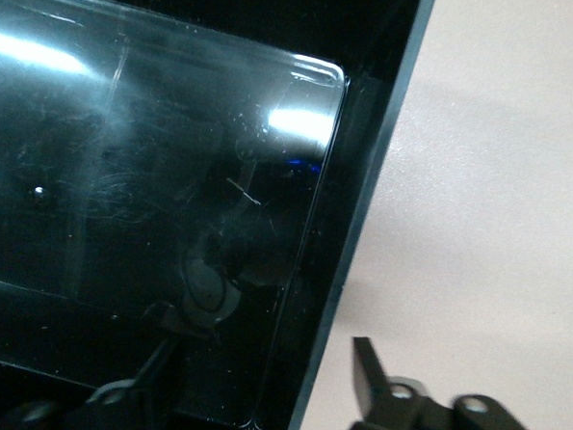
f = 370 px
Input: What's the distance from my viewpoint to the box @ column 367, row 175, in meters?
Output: Roughly 0.116 meters.
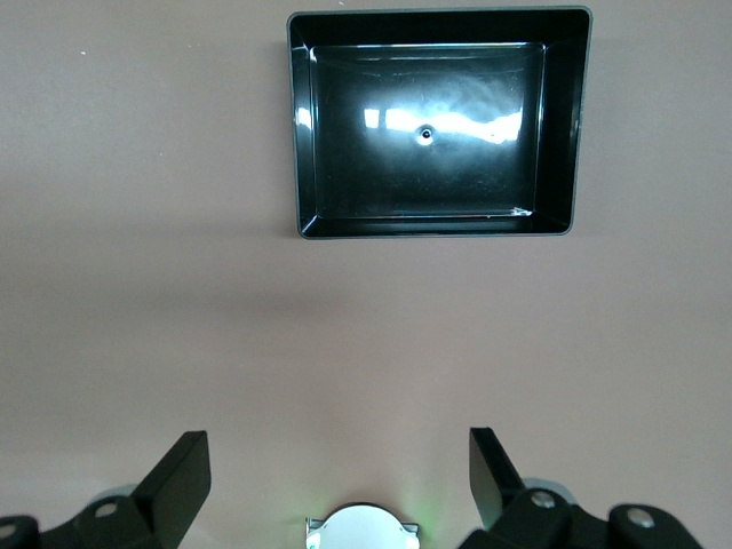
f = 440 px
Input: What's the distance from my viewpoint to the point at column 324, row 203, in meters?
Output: Roughly 0.609 meters.
